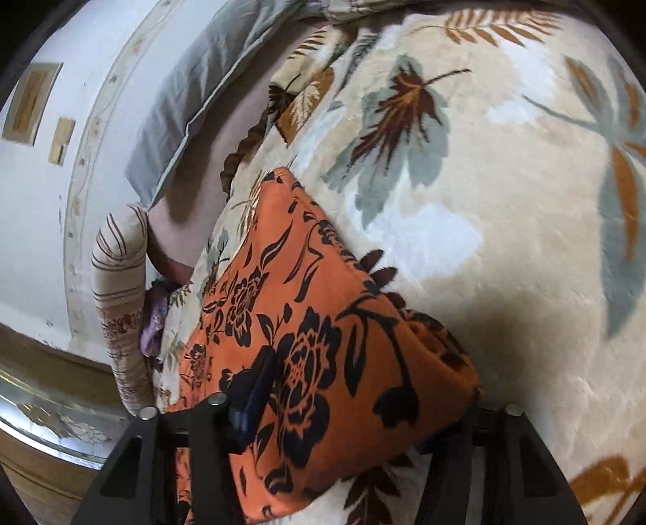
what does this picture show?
A wrist-camera view of a gripper at a piece of orange and black floral fabric on leaf-print bedding.
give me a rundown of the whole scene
A gripper is over a bed or sofa covered in cream fabric with a brown, orange and grey leaf print. Bunched orange fabric with a black floral pattern is at the jaws. Grey and mauve pillow-like items, a striped bolster and a pale wall are off to the left.
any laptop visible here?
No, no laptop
Does the small purple cloth at <154, 327> fall at a range of less than 90 cm from the camera?
Yes.
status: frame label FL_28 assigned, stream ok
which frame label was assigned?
FL_28
The surface at <232, 437> is how far from the camera?
Close to 6.4 cm.
